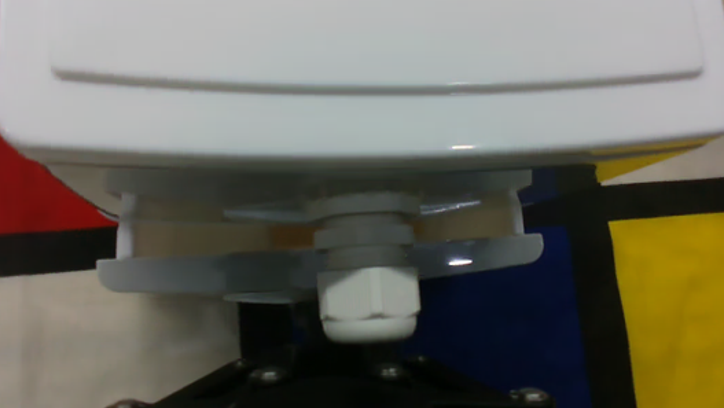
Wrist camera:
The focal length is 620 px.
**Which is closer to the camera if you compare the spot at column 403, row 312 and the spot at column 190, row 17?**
Should be the spot at column 190, row 17.

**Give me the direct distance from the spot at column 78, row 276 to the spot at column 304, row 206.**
roughly 16.9cm

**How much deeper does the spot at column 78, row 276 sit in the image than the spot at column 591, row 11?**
Estimated 14.3cm.

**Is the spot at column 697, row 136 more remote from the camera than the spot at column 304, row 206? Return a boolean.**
false

